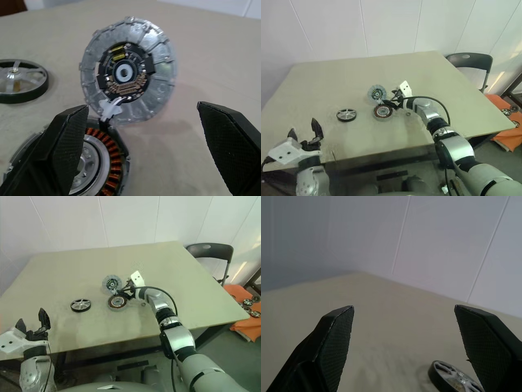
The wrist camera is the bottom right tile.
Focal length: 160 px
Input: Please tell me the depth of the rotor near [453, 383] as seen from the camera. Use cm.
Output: Somewhere near 19.9 cm.
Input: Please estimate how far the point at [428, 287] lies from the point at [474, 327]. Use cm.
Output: roughly 73.7 cm
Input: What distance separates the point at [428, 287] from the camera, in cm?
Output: Looks like 80.2 cm.
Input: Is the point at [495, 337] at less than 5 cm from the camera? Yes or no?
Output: No
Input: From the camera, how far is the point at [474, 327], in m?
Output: Approximately 0.080 m.
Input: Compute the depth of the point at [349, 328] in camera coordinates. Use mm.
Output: About 95 mm.
